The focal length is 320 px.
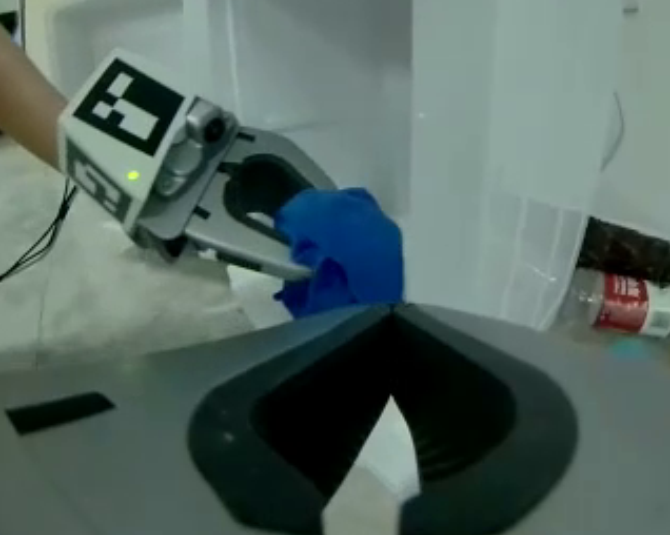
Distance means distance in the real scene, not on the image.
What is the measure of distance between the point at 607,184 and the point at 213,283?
51.8cm

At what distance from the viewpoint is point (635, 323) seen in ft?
0.876

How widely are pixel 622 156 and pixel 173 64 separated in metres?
0.527

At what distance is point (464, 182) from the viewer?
106mm

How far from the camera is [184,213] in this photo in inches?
7.58

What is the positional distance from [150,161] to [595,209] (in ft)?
1.441

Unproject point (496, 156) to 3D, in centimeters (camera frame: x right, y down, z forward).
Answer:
(5.6, -3.6, 9.7)

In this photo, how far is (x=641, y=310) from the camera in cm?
26.0

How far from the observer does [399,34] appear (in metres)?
0.266

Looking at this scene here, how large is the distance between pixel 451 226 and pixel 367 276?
0.082 metres

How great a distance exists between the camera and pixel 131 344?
37.4 cm

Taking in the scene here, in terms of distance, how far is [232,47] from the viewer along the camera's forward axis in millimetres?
248

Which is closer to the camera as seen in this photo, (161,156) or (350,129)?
(161,156)

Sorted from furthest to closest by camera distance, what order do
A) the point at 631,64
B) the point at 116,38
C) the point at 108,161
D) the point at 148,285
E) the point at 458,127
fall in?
the point at 148,285, the point at 116,38, the point at 631,64, the point at 108,161, the point at 458,127

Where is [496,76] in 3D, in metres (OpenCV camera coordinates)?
(0.050, -0.057, 0.078)

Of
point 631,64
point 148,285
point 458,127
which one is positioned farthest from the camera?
point 148,285

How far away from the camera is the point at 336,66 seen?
29.5cm

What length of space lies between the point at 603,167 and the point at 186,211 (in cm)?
40.6

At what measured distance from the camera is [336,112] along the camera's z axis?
0.324m

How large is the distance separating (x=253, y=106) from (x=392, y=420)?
0.299 metres

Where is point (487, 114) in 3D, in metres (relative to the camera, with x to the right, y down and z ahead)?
(0.049, -0.047, 0.086)

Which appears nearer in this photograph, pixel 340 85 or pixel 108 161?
pixel 108 161

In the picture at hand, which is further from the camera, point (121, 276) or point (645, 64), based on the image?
point (121, 276)
